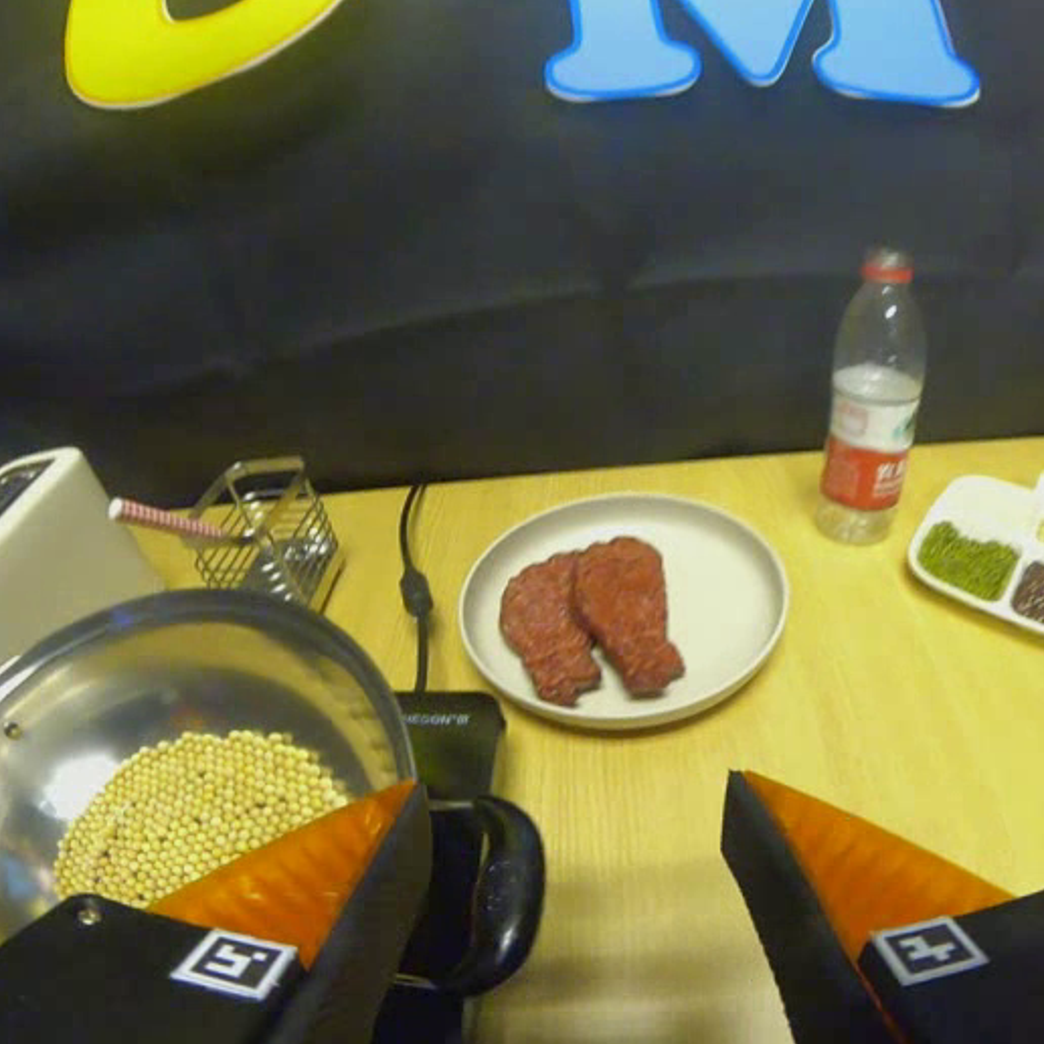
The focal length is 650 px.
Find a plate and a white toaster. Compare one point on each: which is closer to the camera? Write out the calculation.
Plate: pixel (725, 573), depth ~ 43.4 cm
White toaster: pixel (23, 563), depth ~ 28.6 cm
Compare the depths: 28.6 < 43.4
Closer to the camera: white toaster
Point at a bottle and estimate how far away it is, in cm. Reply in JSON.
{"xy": [877, 371], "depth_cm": 37.5}
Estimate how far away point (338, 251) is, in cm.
43.0
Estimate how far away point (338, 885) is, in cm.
9.7
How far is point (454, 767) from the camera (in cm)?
26.8
